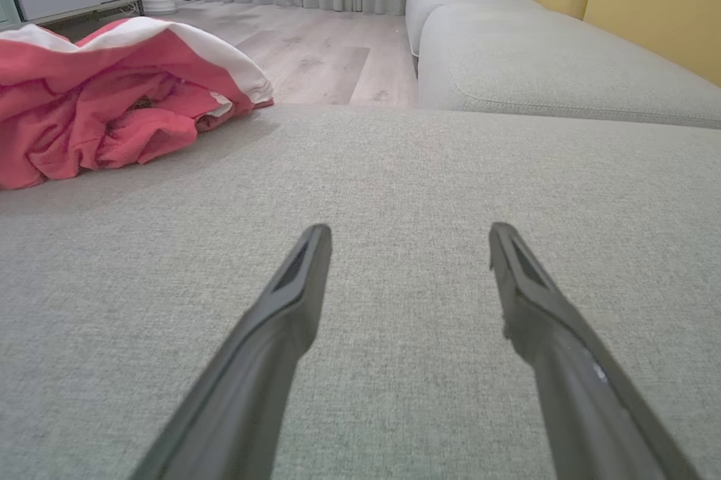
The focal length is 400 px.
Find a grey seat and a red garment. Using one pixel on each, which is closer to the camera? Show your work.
Grey seat: at (526, 62), depth: about 71.6 cm
Red garment: at (54, 107), depth: about 27.2 cm
Compare the depths: 27.2 < 71.6
Closer to the camera: red garment
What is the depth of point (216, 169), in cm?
29.3
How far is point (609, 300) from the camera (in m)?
0.206
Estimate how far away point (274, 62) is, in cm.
192.3
